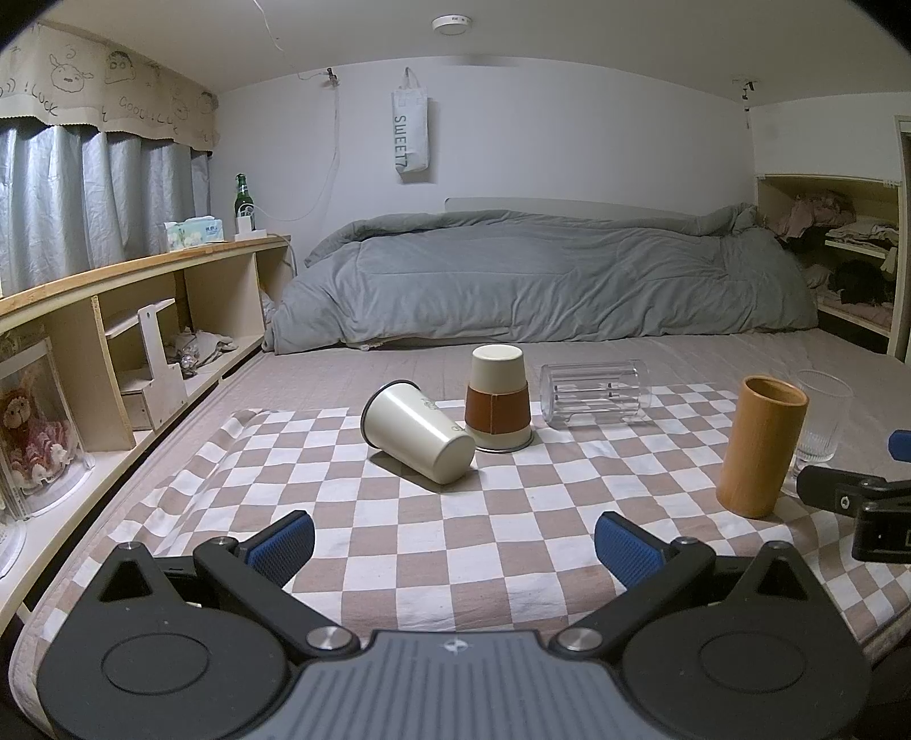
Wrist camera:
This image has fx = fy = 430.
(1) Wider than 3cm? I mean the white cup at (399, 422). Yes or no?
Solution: yes
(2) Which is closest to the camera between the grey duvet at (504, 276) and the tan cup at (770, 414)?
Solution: the tan cup
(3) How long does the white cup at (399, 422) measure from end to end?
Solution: about 12cm
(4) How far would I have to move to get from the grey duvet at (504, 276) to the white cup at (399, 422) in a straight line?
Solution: about 84cm
